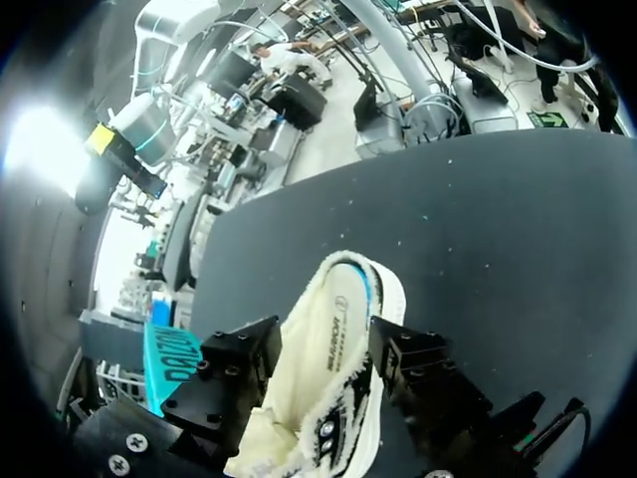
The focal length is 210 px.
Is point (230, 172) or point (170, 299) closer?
point (170, 299)

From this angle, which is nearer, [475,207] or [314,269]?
[475,207]

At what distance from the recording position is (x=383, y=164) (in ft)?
0.77

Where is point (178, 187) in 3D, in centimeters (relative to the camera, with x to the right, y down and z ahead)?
(-288.9, -113.1, 332.6)

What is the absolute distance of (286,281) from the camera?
28.3cm

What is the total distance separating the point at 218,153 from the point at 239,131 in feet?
5.93

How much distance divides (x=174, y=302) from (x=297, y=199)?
3.849 ft

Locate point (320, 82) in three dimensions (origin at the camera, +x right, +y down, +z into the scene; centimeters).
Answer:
(-4.7, -209.8, 212.3)

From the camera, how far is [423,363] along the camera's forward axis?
0.07 meters

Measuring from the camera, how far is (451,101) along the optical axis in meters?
0.63

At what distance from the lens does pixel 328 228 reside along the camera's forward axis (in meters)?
0.26

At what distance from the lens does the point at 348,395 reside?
0.328 ft

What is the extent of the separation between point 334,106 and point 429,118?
141.9 centimetres

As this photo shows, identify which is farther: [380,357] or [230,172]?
[230,172]

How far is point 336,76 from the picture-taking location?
2.13 meters

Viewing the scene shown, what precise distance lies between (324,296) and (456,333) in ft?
0.38

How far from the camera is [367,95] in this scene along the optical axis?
78.4cm
